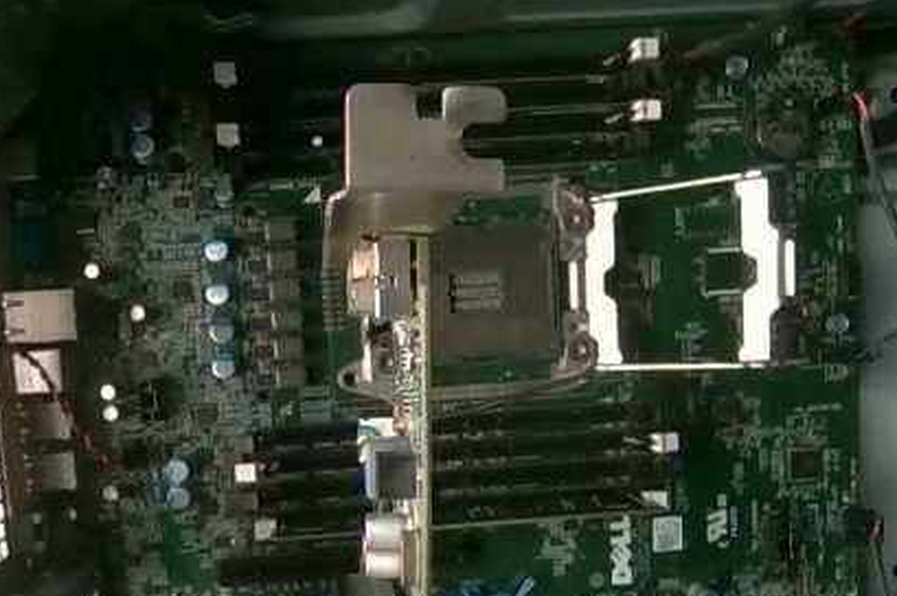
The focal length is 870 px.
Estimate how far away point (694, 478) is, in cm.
32.2
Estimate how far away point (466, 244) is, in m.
0.310
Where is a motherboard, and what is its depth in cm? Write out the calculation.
Location: (643, 548)
Edge pixels: (93, 424), (854, 405)
Apparent span = √((854 - 93)² + (424 - 405)²) = 761 px
Physical span ≈ 28.3 cm
Distance = focal length · physical span / apparent span = 870 · 28.3 / 761 = 32.4 cm
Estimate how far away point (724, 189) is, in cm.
31.2
